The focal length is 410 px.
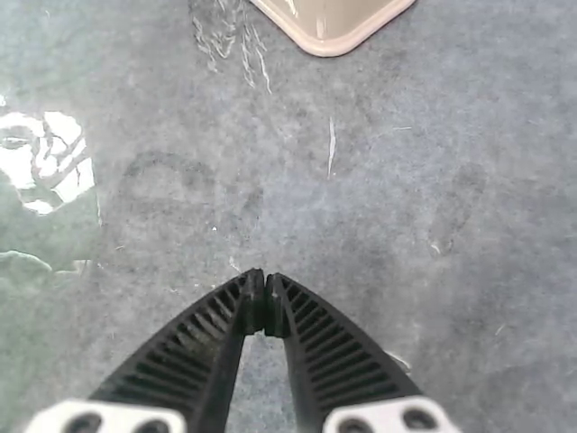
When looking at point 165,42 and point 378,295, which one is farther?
point 165,42

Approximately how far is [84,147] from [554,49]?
0.221 m

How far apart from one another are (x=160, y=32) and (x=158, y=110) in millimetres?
47

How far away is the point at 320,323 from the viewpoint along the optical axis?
103mm

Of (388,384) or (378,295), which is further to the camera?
(378,295)

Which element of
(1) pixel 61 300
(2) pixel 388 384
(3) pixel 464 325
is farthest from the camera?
(1) pixel 61 300

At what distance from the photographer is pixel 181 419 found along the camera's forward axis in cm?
7.2

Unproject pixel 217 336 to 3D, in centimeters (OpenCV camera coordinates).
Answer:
(-1.6, 3.0, 9.9)

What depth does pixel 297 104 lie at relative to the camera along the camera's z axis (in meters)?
0.189

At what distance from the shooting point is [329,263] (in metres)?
0.162

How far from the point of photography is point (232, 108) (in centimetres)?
19.3

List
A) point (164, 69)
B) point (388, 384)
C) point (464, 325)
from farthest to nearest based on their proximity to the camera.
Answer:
point (164, 69)
point (464, 325)
point (388, 384)

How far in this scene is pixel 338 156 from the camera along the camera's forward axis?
177mm

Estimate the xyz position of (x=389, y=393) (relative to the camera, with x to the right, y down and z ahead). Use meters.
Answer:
(0.021, 0.036, 0.081)

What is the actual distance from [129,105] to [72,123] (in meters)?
0.029

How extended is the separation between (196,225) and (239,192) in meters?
0.023

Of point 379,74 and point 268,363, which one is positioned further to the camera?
point 379,74

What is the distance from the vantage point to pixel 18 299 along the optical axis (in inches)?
6.86

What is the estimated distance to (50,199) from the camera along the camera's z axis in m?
0.189

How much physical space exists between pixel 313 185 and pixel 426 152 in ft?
0.162

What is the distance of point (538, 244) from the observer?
0.155m

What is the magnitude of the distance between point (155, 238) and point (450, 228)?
0.121 m

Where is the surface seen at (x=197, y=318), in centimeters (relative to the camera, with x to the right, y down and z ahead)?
(-2.2, 2.7, 10.5)
